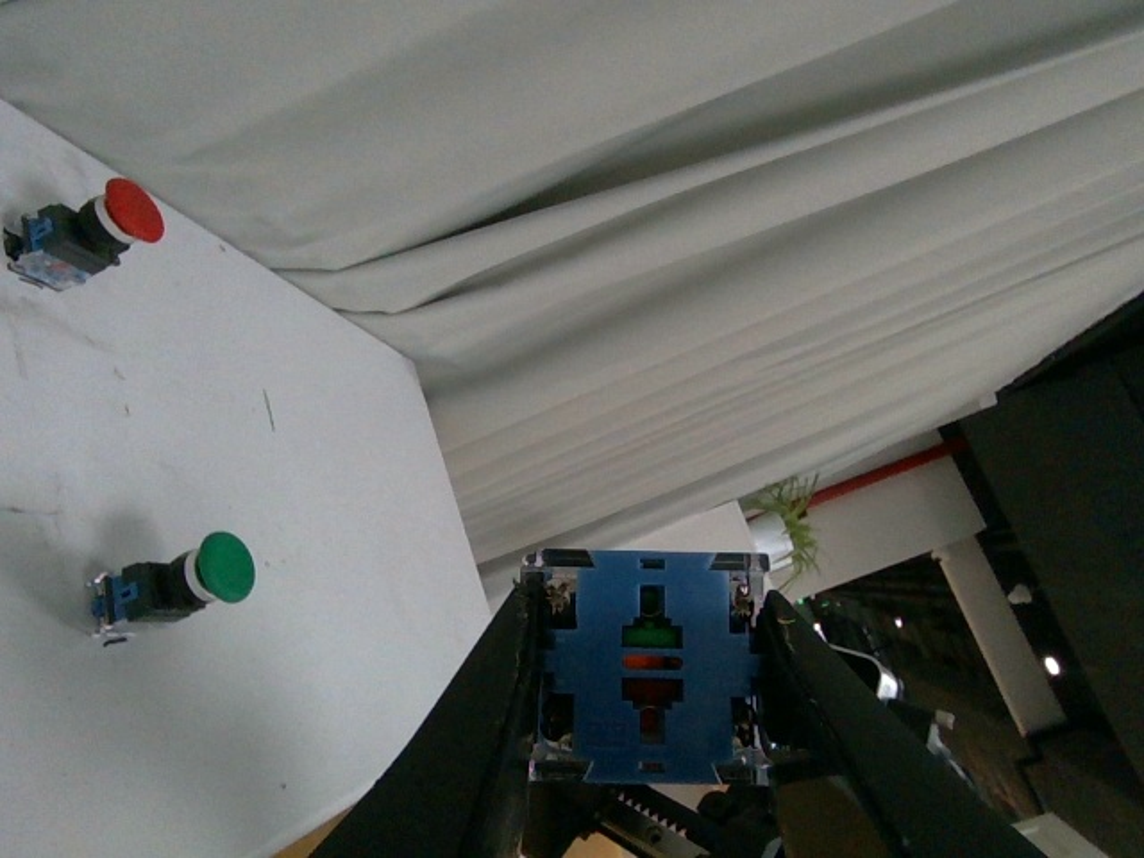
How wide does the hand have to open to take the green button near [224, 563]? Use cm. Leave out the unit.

2.9

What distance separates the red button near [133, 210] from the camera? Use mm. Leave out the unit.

402

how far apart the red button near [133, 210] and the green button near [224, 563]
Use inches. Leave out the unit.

8.3

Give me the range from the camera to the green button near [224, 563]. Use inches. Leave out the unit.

14.4

